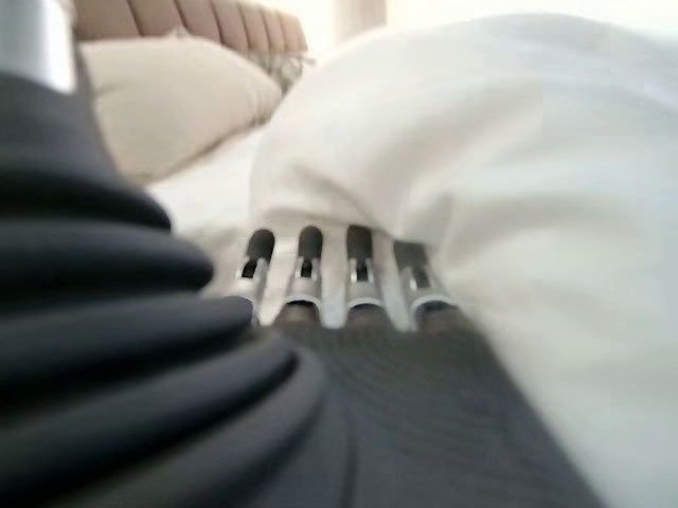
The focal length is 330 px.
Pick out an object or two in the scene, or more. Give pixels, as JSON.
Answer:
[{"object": "cream pillow", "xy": [171, 95]}, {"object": "padded headboard", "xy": [192, 21]}]

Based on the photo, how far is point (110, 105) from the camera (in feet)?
1.389

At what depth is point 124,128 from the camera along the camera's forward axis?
436 millimetres
